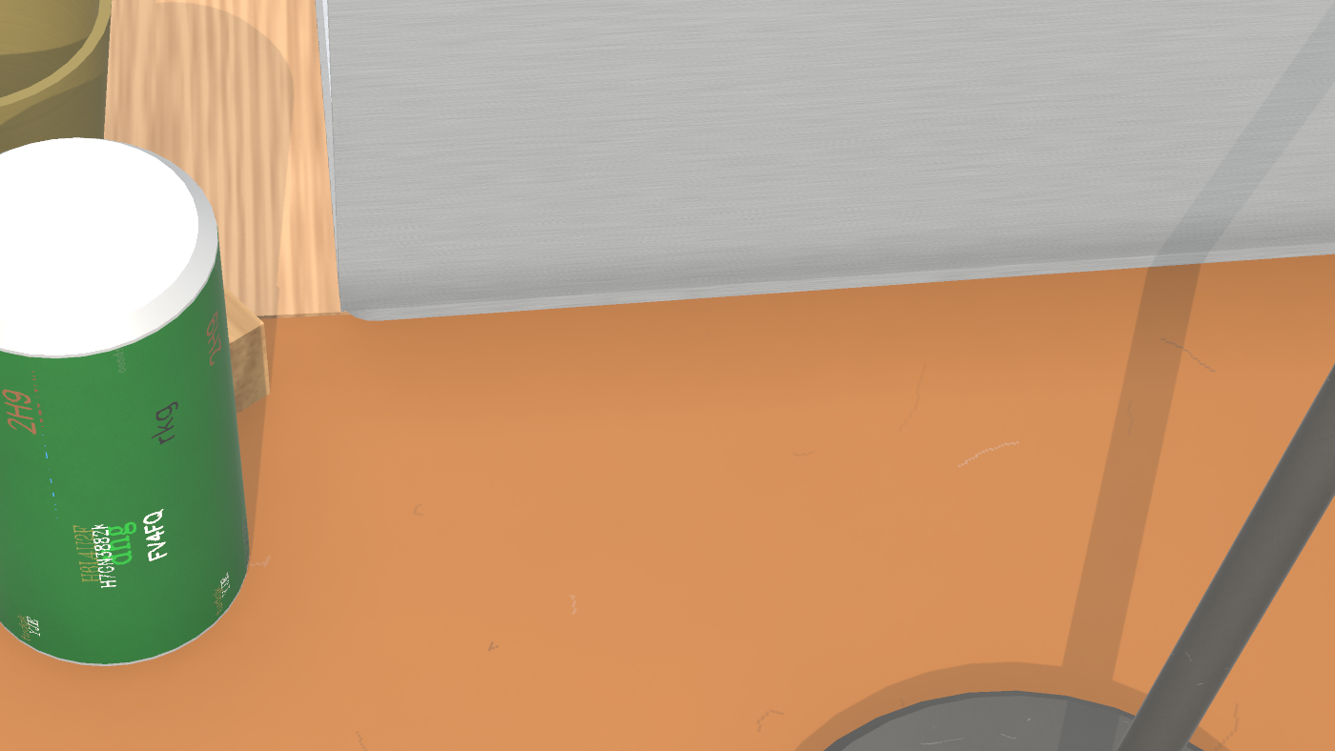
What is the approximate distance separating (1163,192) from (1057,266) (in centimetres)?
5.4

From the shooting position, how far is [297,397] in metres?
0.84

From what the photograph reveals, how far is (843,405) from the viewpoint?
0.85 meters

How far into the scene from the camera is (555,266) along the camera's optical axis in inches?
32.93

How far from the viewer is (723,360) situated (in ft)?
2.81

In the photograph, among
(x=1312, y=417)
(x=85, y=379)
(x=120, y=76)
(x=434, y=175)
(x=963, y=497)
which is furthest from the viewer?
(x=120, y=76)

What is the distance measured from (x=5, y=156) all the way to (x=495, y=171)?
11.5cm

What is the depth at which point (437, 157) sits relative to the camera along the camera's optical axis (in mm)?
756

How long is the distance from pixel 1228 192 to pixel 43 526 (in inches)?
12.33

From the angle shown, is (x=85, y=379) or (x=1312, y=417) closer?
(x=1312, y=417)

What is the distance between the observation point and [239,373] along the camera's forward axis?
83.0 centimetres

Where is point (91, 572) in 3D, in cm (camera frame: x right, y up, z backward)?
(-13.4, -4.6, -75.3)

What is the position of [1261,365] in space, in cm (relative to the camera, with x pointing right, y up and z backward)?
(15.8, 0.3, -86.4)

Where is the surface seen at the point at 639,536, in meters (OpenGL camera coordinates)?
(-0.007, -0.041, -0.819)

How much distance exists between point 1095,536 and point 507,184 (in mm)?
177

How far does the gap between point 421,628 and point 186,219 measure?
0.13 m

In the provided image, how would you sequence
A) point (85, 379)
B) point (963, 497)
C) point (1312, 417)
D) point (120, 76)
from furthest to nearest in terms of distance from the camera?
point (120, 76), point (963, 497), point (85, 379), point (1312, 417)

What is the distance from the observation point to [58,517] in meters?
0.74

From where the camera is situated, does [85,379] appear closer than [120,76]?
Yes

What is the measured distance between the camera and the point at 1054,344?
34.10 inches

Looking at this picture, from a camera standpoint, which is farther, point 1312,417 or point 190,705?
point 190,705

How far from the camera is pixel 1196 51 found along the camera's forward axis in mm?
741

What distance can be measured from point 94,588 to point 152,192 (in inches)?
3.91
